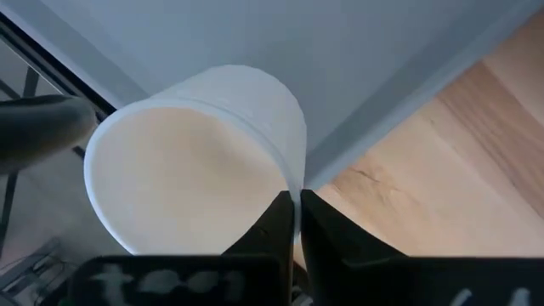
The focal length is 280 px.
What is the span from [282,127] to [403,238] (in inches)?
6.96

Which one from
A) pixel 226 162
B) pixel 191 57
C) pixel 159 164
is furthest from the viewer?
pixel 191 57

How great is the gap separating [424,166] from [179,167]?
165mm

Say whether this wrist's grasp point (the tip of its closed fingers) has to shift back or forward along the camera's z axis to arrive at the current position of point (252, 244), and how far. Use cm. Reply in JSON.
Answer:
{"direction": "back", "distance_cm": 4.6}

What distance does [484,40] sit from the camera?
13.3cm

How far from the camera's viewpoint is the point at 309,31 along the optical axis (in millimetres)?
174

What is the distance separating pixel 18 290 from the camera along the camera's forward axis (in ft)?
6.647

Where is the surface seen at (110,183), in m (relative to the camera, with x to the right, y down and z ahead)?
(-0.068, 0.011, 0.113)

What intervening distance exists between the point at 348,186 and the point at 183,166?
134 millimetres

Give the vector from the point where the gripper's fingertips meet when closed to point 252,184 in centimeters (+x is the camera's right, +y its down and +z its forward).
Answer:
(-2.3, -0.3, 4.8)

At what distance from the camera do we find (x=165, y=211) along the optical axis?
0.135m

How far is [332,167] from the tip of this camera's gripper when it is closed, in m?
0.086

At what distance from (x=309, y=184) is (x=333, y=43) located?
3.82 inches

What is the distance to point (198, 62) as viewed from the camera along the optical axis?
20.7 centimetres

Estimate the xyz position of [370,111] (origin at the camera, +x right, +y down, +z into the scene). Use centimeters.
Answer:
(6.3, -2.9, 17.9)

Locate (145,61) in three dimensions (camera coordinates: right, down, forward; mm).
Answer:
(-103, -76, 221)

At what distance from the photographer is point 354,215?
233 millimetres

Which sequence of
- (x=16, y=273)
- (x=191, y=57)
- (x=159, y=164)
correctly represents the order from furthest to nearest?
1. (x=16, y=273)
2. (x=191, y=57)
3. (x=159, y=164)

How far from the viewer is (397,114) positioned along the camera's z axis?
16.0 centimetres

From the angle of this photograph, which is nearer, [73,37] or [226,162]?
[226,162]

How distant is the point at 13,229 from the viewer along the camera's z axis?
2226 millimetres

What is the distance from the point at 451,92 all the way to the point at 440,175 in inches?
2.36

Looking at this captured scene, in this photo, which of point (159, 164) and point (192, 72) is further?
point (192, 72)

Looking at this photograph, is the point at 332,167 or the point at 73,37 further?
the point at 73,37

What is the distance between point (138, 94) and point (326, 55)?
0.157 meters

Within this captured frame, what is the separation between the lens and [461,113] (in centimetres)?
17.2

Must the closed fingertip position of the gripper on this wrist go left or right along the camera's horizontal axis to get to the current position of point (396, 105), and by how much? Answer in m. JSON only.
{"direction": "right", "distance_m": 0.062}
